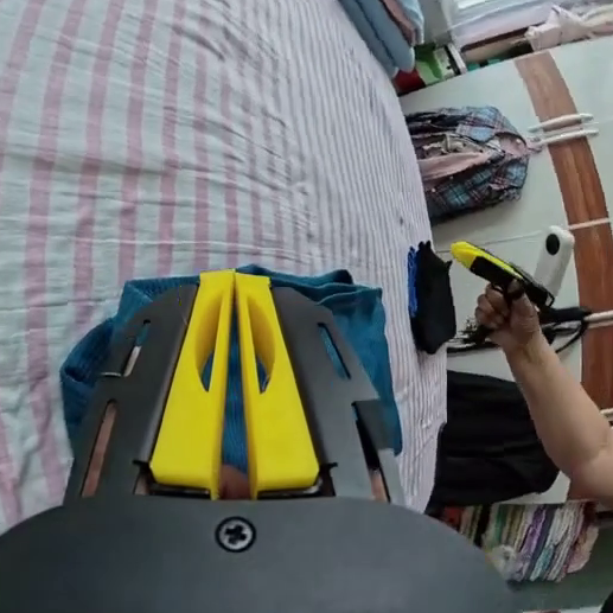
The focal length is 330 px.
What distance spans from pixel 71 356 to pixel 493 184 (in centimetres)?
188.9

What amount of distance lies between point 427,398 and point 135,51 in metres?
1.042

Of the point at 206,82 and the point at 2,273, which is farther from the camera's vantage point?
the point at 206,82

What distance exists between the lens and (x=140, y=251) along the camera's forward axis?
0.246m

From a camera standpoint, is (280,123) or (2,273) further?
(280,123)

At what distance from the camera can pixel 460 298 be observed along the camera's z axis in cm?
183.8

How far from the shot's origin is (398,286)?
826 mm

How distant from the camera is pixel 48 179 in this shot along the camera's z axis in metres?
0.175

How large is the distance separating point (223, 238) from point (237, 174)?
0.082 meters

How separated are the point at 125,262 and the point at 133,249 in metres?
0.014

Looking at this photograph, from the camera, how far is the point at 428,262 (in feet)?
3.003

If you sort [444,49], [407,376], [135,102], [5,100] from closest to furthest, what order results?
[5,100] → [135,102] → [407,376] → [444,49]

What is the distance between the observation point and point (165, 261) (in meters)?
0.266

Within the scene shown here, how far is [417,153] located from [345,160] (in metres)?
1.272

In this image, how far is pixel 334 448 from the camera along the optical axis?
72 millimetres

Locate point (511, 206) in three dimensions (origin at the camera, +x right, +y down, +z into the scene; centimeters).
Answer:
(115.6, -50.4, 164.2)

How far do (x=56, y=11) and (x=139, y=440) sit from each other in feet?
1.117

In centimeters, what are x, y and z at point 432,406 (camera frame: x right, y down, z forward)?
(40.3, 31.1, 101.3)

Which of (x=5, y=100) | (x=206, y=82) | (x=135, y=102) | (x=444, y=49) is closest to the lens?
(x=5, y=100)

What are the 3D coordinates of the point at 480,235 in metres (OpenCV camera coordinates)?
(0.994, -0.369, 1.752)

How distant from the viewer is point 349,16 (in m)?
0.875

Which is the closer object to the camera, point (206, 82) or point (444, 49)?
point (206, 82)

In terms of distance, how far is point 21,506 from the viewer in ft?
0.479
